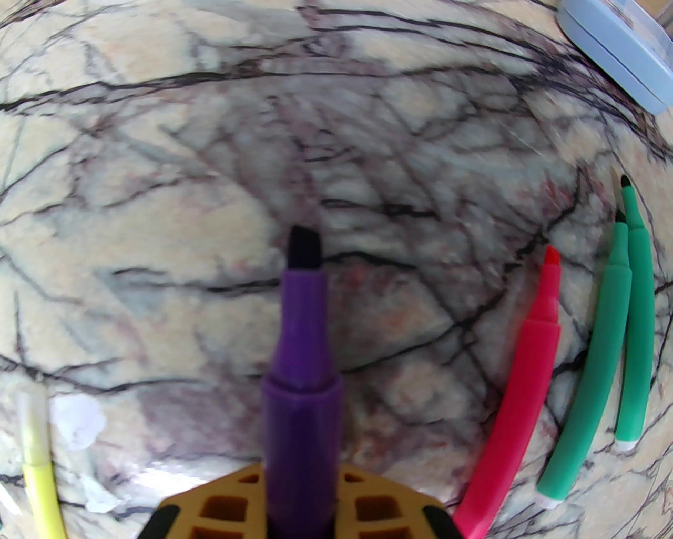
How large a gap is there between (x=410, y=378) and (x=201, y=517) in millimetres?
74

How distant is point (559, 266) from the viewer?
0.316 ft

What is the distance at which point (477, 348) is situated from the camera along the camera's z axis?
0.339ft

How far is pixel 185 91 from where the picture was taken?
116mm

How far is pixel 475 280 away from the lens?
10.5cm

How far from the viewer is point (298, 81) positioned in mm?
114

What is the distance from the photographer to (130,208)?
113mm

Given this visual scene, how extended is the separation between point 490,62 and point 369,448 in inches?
6.16

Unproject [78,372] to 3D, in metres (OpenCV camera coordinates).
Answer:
(-0.085, 0.038, 0.109)

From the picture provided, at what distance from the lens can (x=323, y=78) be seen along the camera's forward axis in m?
0.114

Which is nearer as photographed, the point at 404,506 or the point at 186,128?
the point at 404,506

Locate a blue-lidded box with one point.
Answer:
(615, 52)

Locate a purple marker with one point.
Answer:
(302, 369)

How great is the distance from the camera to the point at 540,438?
9.8cm

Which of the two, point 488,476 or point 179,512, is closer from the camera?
point 179,512

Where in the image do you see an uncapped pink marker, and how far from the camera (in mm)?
(517,400), 89 mm

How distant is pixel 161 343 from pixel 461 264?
3.99 inches

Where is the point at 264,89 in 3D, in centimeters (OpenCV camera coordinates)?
(-1.4, -6.6, 11.4)

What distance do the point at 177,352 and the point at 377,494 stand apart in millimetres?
75

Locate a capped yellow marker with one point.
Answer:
(37, 457)

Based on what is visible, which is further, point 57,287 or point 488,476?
point 57,287
